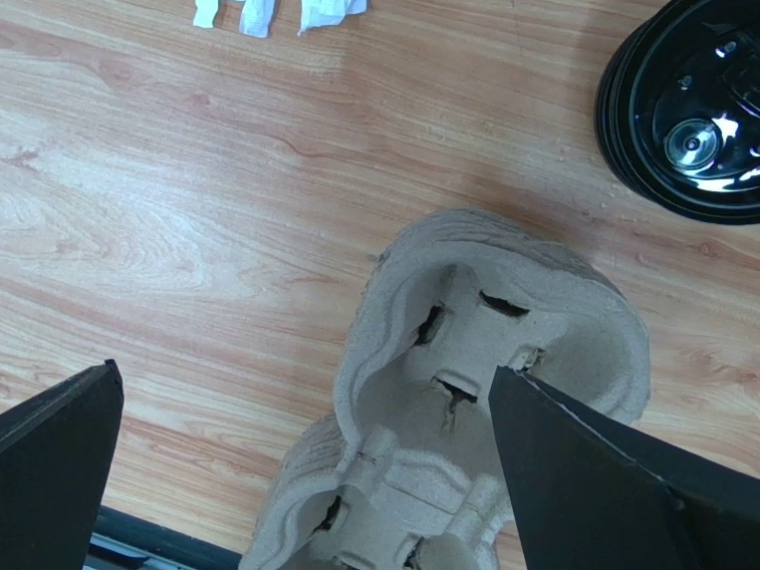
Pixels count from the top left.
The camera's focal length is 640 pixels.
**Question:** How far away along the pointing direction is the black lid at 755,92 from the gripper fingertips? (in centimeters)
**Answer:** 12.8 cm.

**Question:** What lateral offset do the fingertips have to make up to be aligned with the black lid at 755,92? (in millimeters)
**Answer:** Right 165 mm.

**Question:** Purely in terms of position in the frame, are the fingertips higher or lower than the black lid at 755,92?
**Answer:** Lower.

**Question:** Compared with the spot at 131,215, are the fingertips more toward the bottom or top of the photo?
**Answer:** Bottom.

